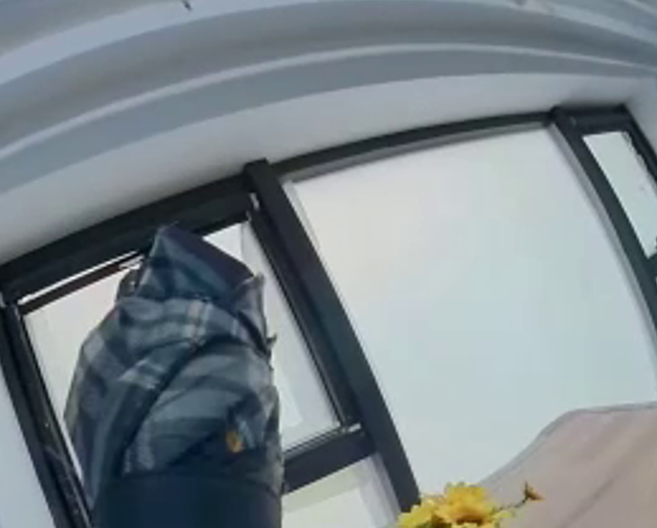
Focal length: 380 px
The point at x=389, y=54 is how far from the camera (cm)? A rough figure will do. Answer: 126
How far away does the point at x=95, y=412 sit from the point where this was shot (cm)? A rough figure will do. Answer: 7
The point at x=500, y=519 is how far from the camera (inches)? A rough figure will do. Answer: 15
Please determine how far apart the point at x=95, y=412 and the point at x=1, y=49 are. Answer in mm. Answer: 921
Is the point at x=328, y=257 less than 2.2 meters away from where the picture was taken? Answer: Yes.
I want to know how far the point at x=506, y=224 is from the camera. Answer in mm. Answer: 1589
